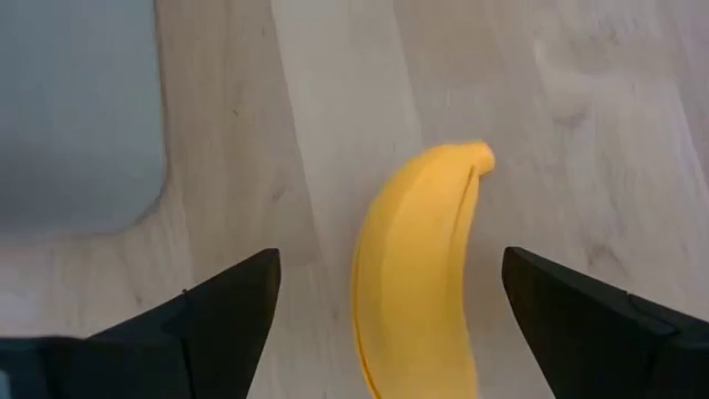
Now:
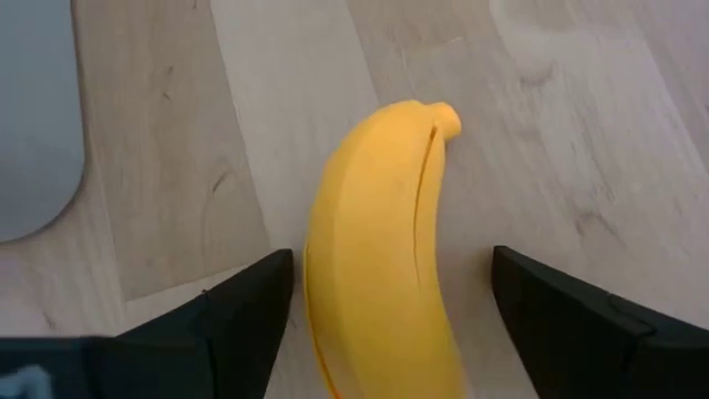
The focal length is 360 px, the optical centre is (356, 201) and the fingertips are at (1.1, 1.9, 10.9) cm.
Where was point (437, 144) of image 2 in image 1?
[473, 182]
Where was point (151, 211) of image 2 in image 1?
[220, 215]
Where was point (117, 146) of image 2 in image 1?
[193, 157]
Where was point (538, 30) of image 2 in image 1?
[577, 74]
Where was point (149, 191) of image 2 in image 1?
[218, 197]
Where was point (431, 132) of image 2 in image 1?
[469, 172]
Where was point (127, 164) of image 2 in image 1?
[201, 171]
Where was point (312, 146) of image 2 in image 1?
[360, 162]
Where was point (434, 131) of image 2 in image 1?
[472, 171]
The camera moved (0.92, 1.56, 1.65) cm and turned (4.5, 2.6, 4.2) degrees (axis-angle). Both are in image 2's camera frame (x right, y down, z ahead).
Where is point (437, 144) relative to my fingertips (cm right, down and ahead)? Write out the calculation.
Match in image 1: (473, 182)
Lens distortion: small
With the camera's turn undone = (473, 182) rotated by (-4.5, -2.6, -4.2) degrees = (454, 203)
Disparity in y = 203 − 144 = 59 px
Pixels from centre = 203 − 201 = 2 px
Depth = (focal length × move down − pixels from centre × move ahead) / disparity = (360 × 1.56 − 2 × 1.65) / 59 = (561.6 − 3.3) / 59 = 558.3 / 59 = 9.5 cm
Right of the camera = (x − centre x) × depth / focal length = (437 − 356) × 9.5 / 360 = 2.1 cm
Down from the camera = (y − centre y) × depth / focal length = (144 − 201) × 9.5 / 360 = -1.5 cm
Offset = (right, down, depth) − fingertips = (2.1, -1.5, 9.5) − (1.1, 1.9, 10.9) = (1.0, -3.4, -1.4) cm
Between the fingers? no
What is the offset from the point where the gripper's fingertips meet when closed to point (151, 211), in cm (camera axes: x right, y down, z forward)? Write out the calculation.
Match in image 1: (220, 215)
Lens distortion: small
With the camera's turn undone = (220, 215) rotated by (-4.5, -2.6, -4.2) degrees = (202, 255)
Disparity in x = 202 − 151 = 51 px
Pixels from centre = 202 − 356 = -154 px
Depth = (focal length × move right − pixels from centre × move ahead) / disparity = (360 × 0.92 − (-154) × 1.65) / 51 = (331.2 − (-254.1)) / 51 = 585.3 / 51 = 11.5 cm
Right of the camera = (x − centre x) × depth / focal length = (151 − 356) × 11.5 / 360 = -6.5 cm
Down from the camera = (y − centre y) × depth / focal length = (211 − 201) × 11.5 / 360 = 0.3 cm
Offset = (right, down, depth) − fingertips = (-6.5, 0.3, 11.5) − (1.1, 1.9, 10.9) = (-7.6, -1.6, 0.6) cm
Between the fingers? no
